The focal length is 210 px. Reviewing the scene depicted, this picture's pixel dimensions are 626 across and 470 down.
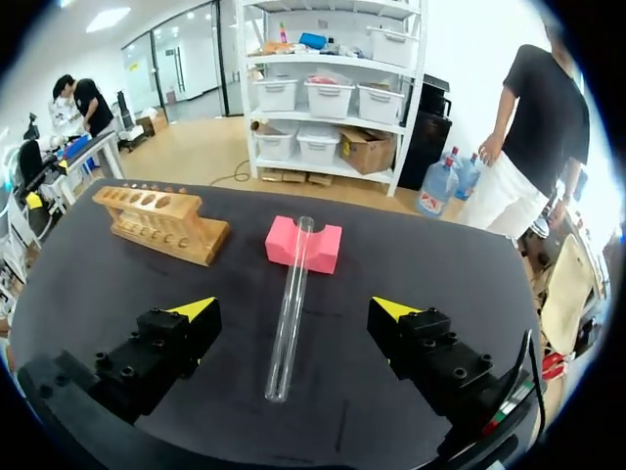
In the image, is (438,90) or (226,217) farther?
(438,90)

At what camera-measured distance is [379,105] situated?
1.052 meters

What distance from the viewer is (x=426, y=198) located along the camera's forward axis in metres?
1.327

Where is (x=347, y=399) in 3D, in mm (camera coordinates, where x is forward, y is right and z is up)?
(140, 44, -159)

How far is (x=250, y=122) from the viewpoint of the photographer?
1333 mm

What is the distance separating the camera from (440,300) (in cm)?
20.6

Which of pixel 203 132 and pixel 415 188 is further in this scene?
pixel 203 132

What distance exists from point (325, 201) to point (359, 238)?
8.7 centimetres

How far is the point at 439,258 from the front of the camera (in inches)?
9.81

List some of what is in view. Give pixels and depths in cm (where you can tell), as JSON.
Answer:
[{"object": "clear glass test tube", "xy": [298, 264]}, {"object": "pink block", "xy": [325, 252], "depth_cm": 21.2}]

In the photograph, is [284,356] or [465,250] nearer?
[284,356]

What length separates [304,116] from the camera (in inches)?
48.16

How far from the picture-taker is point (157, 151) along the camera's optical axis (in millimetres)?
2290

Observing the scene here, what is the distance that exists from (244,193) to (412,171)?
5.181 feet

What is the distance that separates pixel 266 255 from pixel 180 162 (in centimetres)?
234.5

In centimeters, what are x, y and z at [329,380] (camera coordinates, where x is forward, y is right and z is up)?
(15.4, 2.7, -14.3)

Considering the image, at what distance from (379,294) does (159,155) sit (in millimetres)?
2998

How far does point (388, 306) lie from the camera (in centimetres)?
8.9
